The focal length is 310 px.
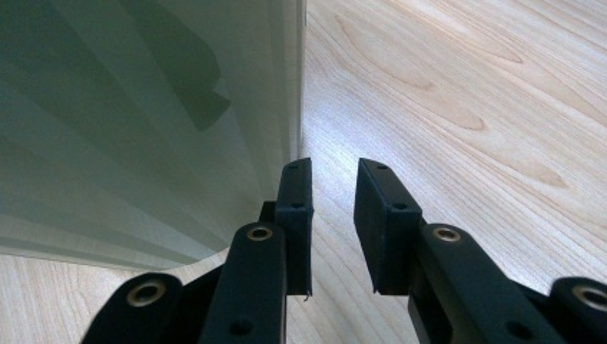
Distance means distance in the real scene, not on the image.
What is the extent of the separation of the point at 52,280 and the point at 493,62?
11.70 inches

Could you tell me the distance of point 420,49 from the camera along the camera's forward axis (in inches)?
8.69

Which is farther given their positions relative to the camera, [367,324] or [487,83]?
[487,83]

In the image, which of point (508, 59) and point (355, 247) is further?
point (508, 59)

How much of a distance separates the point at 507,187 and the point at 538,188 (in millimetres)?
16

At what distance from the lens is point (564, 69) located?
0.20m

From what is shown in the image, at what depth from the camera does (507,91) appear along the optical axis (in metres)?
0.20

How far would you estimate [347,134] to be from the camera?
19.2cm

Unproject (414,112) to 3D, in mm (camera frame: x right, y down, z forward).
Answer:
(70, -37, 196)

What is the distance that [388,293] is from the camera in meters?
0.08

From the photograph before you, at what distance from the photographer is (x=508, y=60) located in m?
0.21

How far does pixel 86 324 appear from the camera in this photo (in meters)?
0.15

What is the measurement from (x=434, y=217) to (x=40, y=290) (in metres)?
0.21

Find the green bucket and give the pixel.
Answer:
[143,108]

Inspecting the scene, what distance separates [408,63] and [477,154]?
0.259 ft

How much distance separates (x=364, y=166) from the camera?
0.332 ft

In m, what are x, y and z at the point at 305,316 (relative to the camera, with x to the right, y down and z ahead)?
(0.001, 0.068, 0.146)

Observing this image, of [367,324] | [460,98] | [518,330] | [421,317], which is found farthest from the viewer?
[460,98]
